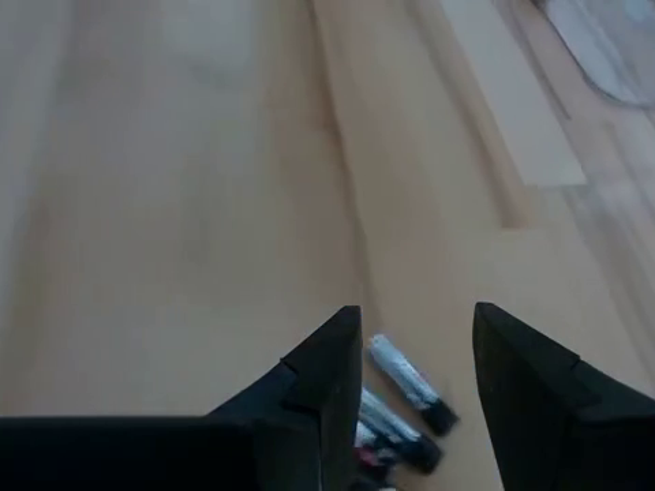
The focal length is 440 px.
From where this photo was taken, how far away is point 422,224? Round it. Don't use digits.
twenty-one centimetres

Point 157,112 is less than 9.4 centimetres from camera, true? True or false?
false

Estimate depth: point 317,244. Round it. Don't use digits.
twenty centimetres

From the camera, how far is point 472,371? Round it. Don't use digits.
seventeen centimetres

